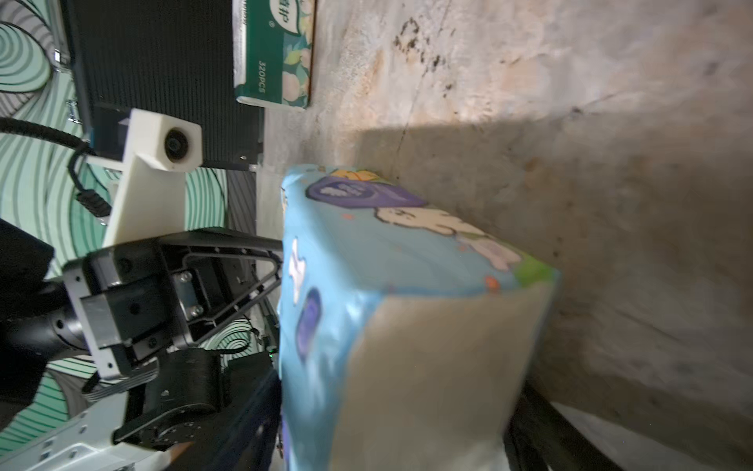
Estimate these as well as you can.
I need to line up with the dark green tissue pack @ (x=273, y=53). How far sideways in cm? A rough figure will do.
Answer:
Left: 10 centimetres
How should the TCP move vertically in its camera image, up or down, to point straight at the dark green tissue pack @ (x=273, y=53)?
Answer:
Up
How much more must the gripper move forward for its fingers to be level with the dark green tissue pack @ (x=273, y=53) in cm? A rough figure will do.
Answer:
21 centimetres
